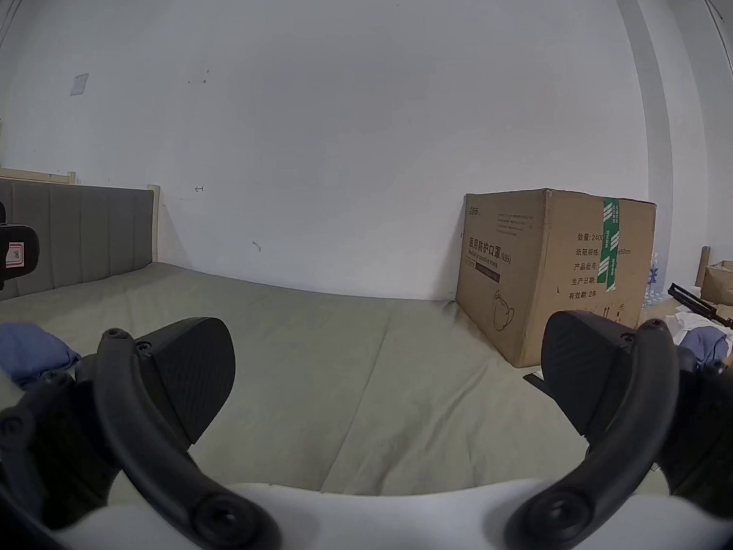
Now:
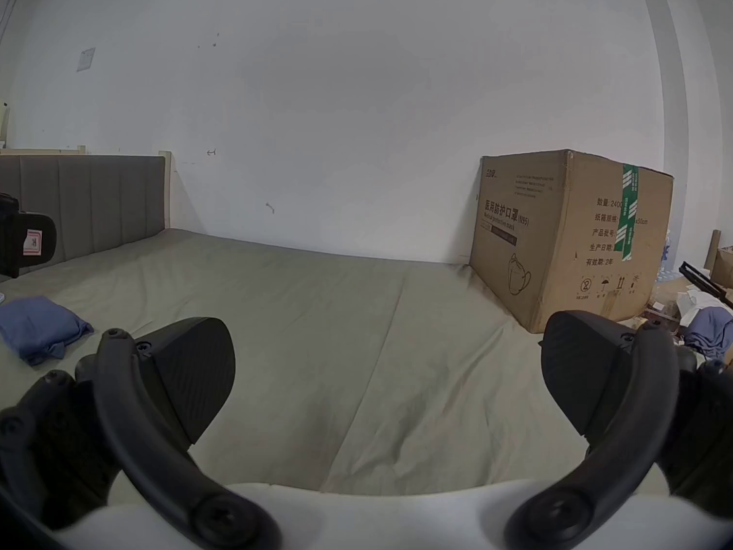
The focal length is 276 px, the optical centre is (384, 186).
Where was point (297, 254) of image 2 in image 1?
[284, 292]
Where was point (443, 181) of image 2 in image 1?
[428, 220]
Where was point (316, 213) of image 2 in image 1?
[303, 252]
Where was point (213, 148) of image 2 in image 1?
[201, 184]
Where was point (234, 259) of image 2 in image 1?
[221, 296]
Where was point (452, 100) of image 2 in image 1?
[435, 140]
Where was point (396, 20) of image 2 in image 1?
[381, 61]
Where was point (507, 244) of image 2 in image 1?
[491, 280]
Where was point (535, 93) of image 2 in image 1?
[517, 129]
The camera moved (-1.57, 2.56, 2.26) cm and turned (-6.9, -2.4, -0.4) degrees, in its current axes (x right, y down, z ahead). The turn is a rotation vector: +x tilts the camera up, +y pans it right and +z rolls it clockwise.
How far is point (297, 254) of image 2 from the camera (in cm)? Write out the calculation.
Match in image 1: (284, 292)
Lens distortion: too large to triangulate
Depth by eye ≈ 109.0 cm
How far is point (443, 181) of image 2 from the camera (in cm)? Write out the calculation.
Match in image 1: (428, 220)
Lens distortion: small
Corrected for the turn = (428, 220) rotated by (6.9, 2.4, 0.4) degrees = (439, 187)
Shift in y = 187 − 181 = 6 px, too small to triangulate
Depth by eye ≈ 119.9 cm
